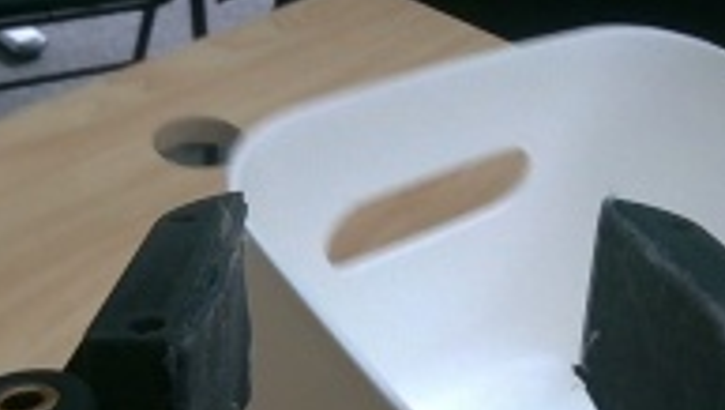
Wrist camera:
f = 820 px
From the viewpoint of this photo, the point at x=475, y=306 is 12.0 in away.
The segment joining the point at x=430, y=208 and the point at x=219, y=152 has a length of 4.6 in.
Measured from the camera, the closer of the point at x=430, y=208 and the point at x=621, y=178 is the point at x=621, y=178.
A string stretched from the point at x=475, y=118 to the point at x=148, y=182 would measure 8.0 in.
